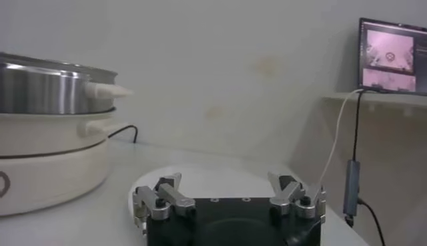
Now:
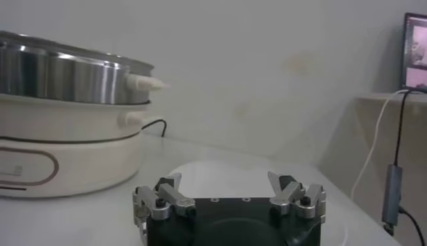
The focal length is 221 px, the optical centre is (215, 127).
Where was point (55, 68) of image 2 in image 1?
[4, 80]
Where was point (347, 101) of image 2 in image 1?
[313, 101]
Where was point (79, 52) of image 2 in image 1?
[31, 62]
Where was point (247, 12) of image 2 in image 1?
[215, 16]
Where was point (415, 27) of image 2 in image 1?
[368, 31]
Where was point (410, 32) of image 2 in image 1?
[365, 35]
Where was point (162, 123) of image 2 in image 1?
[133, 129]
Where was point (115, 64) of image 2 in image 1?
[74, 73]
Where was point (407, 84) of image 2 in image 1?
[363, 84]
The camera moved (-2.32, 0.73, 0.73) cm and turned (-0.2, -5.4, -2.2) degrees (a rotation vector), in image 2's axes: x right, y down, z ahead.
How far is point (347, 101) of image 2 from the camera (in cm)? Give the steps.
Same point in image 1: (313, 101)
Lens distortion: small
Without the rotation = (313, 101) rotated by (0.2, 5.4, 2.2) degrees = (340, 103)
Disparity in x = 340 − 347 = -7 px, too small to triangulate
Depth ≈ 72.7 cm
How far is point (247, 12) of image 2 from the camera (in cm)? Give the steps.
Same point in image 1: (215, 16)
Lens distortion: small
Without the rotation = (215, 16) rotated by (0.2, 5.4, 2.2) degrees = (240, 15)
Disparity in x = 240 − 247 = -7 px, too small to triangulate
Depth ≈ 70.0 cm
